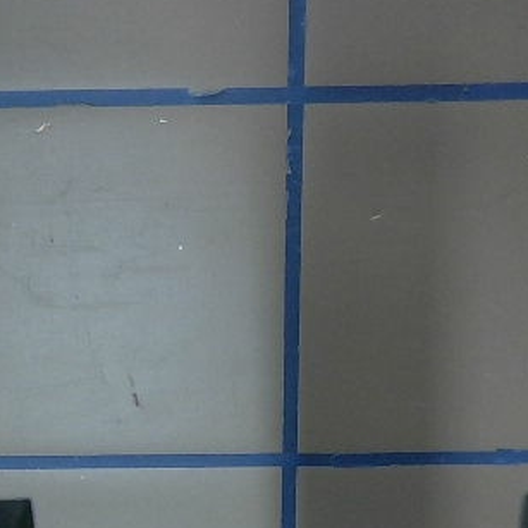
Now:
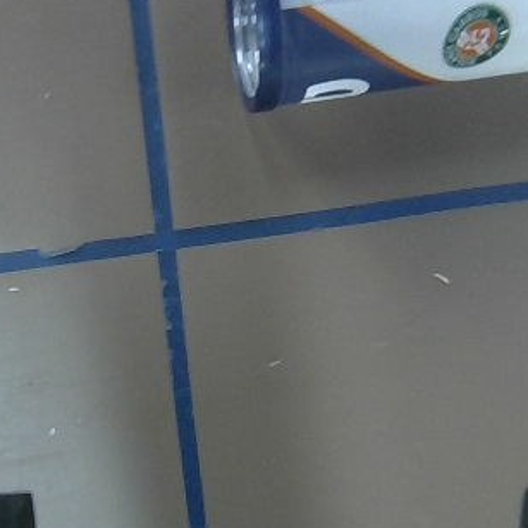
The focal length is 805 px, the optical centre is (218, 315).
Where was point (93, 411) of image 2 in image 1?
[215, 236]
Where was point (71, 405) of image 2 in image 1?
[197, 227]
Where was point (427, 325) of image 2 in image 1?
[518, 201]
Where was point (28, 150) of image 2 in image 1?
[191, 0]
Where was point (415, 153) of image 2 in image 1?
out of view
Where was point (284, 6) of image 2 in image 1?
out of view
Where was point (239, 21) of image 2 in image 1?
out of view
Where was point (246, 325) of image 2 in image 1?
[356, 179]
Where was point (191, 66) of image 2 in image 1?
out of view
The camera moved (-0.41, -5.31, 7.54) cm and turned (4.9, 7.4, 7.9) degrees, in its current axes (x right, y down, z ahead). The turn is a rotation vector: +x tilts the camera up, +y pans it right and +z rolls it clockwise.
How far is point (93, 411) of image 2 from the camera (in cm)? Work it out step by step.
In image 1: (215, 236)
Lens distortion: small
With the camera's turn undone = (215, 236) rotated by (-4.9, -7.4, -7.9) degrees = (105, 313)
Disparity in y = 313 − 411 = -98 px
Pixels from centre = 313 − 315 = -2 px
Depth = (focal length × move down − pixels from centre × move ahead) / disparity = (805 × (-5.31) − (-2) × 7.54) / (-98) = (-4274.55 − (-15.08)) / (-98) = -4259.47 / (-98) = 43.5 cm
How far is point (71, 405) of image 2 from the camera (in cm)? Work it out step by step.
In image 1: (197, 227)
Lens distortion: small
With the camera's turn undone = (197, 227) rotated by (-4.9, -7.4, -7.9) degrees = (85, 306)
Disparity in y = 306 − 405 = -99 px
Pixels from centre = 306 − 315 = -9 px
Depth = (focal length × move down − pixels from centre × move ahead) / disparity = (805 × (-5.31) − (-9) × 7.54) / (-99) = (-4274.55 − (-67.86)) / (-99) = -4206.69 / (-99) = 42.5 cm
